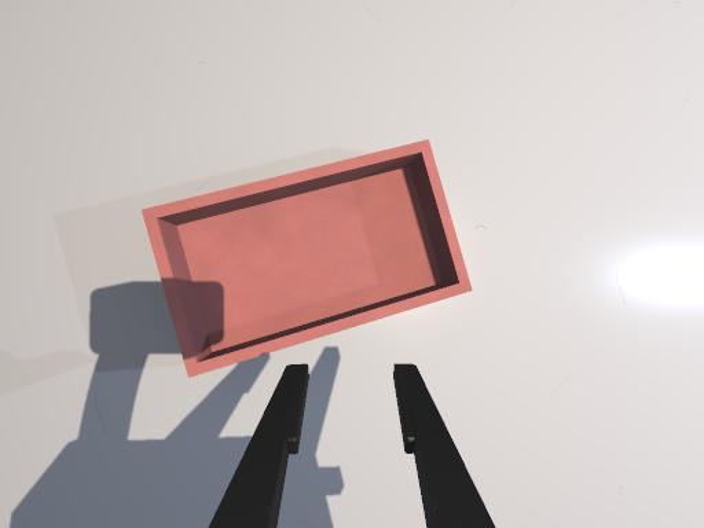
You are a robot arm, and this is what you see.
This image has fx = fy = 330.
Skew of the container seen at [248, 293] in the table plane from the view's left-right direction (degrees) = 16 deg
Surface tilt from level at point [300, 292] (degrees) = 0 deg
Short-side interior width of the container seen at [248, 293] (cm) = 6.1 centimeters
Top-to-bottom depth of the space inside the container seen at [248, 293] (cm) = 1.9 centimeters
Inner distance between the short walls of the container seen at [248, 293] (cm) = 11.6 centimeters
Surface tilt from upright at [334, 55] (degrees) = 90 deg
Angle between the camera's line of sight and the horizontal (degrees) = 83 deg
